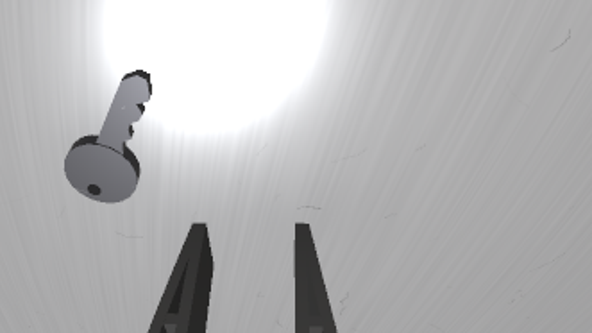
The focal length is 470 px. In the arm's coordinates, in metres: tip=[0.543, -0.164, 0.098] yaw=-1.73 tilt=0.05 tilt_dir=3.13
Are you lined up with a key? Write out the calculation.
Key: at (109, 145)
Going straight down, the gripper lands at: (253, 217)
Gap right in the image ≈ -0.033 m
Gap up in the image ≈ 0.028 m
Image right, in the arm's axes = (cos(yaw), sin(yaw)) = (cos(-1.73), sin(-1.73)) = (-0.159, -0.987)
Image up, in the arm's axes = (-sin(yaw), cos(yaw)) = (0.987, -0.159)
Move = gap right × image right + gap up × image up = -0.033 × (-0.159, -0.987) + 0.028 × (0.987, -0.159) = (0.033, 0.028) m
Goal = tip + move = (0.543, -0.164) + (0.033, 0.028) = (0.576, -0.136) m
Length of the move = √(0.033² + 0.028²) = 0.043 m
Lined up (within 0.02 m)? 0.043 ≥ 0.02, so no
